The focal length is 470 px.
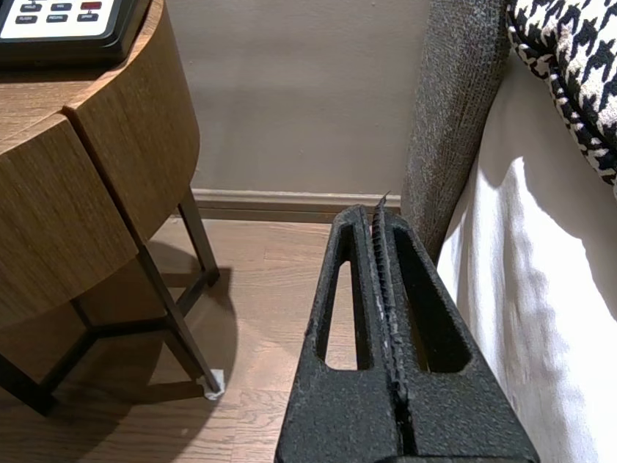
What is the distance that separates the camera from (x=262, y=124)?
2.834ft

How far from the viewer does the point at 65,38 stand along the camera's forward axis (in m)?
0.335

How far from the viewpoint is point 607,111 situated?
229mm

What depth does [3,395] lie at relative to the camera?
81.1cm

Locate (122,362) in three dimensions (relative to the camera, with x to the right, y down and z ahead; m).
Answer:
(-0.345, 0.244, 0.883)

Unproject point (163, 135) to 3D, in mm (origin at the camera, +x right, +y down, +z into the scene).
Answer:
(-129, -86, 424)

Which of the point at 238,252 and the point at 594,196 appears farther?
the point at 238,252

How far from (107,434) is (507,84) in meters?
0.803

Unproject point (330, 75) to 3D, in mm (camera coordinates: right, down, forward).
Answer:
(33, -235, 713)

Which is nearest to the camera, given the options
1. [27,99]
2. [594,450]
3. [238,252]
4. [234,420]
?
[594,450]

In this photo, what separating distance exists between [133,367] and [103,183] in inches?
23.33

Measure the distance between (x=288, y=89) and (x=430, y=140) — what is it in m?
0.359

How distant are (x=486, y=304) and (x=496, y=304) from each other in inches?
0.60

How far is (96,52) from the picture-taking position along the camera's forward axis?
33.8cm

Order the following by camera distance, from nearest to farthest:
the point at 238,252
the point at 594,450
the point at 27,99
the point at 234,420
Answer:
the point at 594,450 < the point at 27,99 < the point at 234,420 < the point at 238,252

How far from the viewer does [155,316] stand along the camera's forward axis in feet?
2.967

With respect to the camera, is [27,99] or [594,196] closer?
[594,196]

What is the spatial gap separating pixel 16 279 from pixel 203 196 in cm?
67.9

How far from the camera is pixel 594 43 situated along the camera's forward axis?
0.244 m

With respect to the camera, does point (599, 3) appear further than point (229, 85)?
No

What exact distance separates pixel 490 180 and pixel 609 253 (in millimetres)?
147

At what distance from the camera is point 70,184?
0.353 meters

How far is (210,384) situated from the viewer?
32.31 inches
